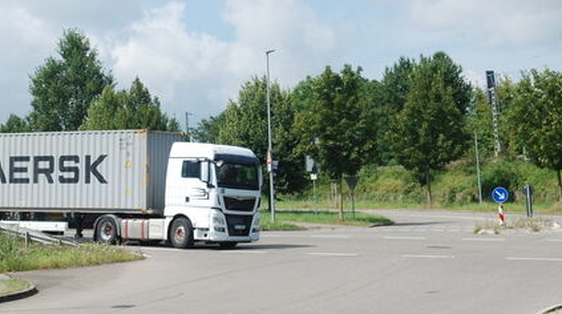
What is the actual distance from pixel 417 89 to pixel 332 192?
20935 millimetres

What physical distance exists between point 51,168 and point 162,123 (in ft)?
138

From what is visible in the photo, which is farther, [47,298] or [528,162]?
[528,162]

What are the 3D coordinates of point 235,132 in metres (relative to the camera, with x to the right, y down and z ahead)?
(-2.92, -1.59, 55.19)

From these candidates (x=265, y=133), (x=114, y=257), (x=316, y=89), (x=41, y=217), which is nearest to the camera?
(x=114, y=257)

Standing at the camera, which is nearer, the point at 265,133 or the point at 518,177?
the point at 265,133

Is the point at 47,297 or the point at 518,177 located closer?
the point at 47,297

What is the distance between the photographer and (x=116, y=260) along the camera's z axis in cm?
2251

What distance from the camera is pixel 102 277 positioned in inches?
731

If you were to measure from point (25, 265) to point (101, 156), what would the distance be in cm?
863

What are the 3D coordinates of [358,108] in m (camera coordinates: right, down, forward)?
(4.07, -2.57, 45.90)

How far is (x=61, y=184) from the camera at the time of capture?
95.4ft

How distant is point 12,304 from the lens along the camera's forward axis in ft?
46.5

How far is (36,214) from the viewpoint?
29629 millimetres

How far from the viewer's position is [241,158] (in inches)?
1055

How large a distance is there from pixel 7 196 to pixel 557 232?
68.7 feet

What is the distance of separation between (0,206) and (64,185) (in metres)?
2.95

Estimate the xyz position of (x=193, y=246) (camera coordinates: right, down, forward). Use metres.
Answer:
(-2.82, 2.89, 27.33)

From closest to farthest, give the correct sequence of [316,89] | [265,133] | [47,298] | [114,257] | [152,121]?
1. [47,298]
2. [114,257]
3. [316,89]
4. [265,133]
5. [152,121]

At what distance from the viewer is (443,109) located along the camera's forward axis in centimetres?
5829

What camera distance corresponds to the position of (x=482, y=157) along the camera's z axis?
77.8 meters

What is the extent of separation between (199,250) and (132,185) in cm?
337

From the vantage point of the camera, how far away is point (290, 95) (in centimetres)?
5793
